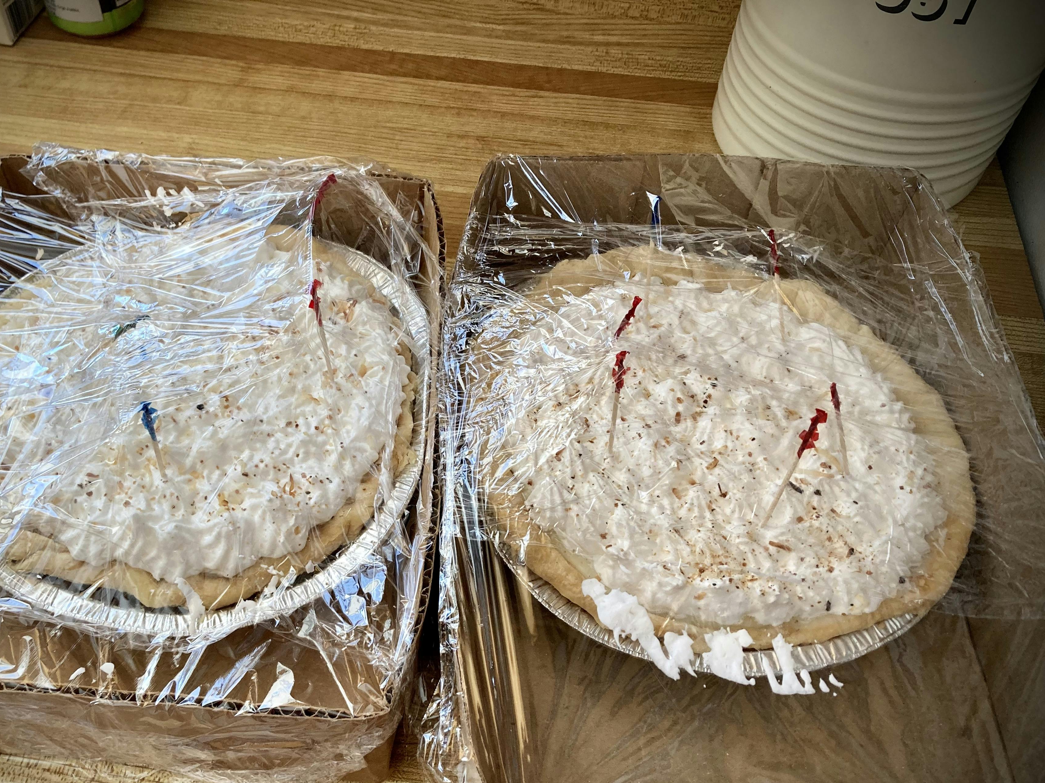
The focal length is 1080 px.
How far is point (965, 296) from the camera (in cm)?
59.2
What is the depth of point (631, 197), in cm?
64.4
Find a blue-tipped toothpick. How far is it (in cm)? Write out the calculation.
Location: (153, 433)
Endpoints: (144, 402), (164, 480)
Size in pixels = sqrt((164 - 144)^2 + (480 - 402)^2) = 81 px
Real size ≈ 3.8 cm
Distance = focal length * real size / size in pixels = 1080 * 3.8 / 81 = 50.7 cm
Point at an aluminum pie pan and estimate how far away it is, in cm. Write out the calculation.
Location: (276, 598)
Endpoints: (91, 632), (428, 391)
Size in pixels = sqrt((428 - 91)^2 + (632 - 391)^2) = 414 px
Real size ≈ 19.3 cm
Distance = focal length * real size / size in pixels = 1080 * 19.3 / 414 = 50.3 cm
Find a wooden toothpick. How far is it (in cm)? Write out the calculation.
Location: (801, 449)
Endpoints: (762, 525), (822, 410)
Size in pixels = sqrt((822 - 762)^2 + (525 - 410)^2) = 130 px
Real size ≈ 5.9 cm
Distance = focal length * real size / size in pixels = 1080 * 5.9 / 130 = 49.0 cm
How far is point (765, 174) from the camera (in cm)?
62.8
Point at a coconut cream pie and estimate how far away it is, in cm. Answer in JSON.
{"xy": [175, 414], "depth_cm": 53.3}
